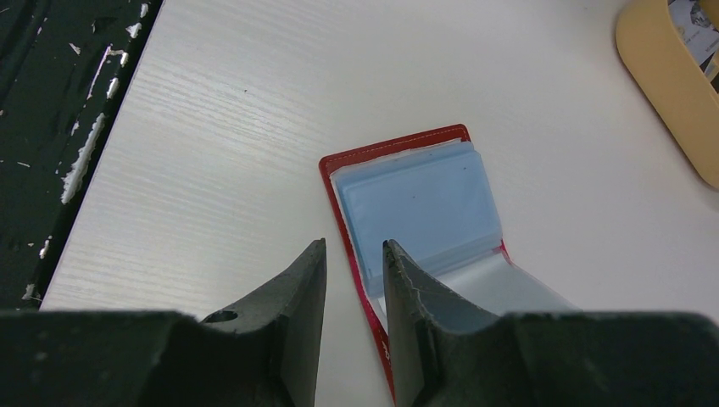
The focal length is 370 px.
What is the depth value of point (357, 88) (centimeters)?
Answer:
22.6 cm.
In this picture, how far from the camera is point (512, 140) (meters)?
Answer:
0.256 m.
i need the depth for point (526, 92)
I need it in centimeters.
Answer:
26.5 cm.
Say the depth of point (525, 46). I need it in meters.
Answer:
0.270 m.
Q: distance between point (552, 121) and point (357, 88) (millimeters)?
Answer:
151 mm.
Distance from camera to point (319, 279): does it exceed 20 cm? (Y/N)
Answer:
N.
